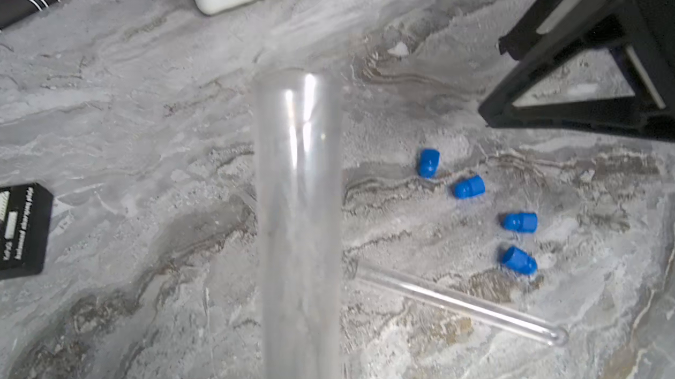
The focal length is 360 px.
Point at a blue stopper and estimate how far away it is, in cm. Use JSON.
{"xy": [469, 188], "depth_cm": 29.2}
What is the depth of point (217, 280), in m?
0.27
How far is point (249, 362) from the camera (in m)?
0.25
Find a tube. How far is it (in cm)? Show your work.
Pixel: (508, 319)
Edges: (347, 265), (567, 340)
Size in pixels = √((567 - 347)² + (340 - 265)²) = 232 px
True size ≈ 16.1 cm
Depth = focal length × true size / size in pixels = 360 × 16.1 / 232 = 25.0 cm
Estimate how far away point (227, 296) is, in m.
0.27
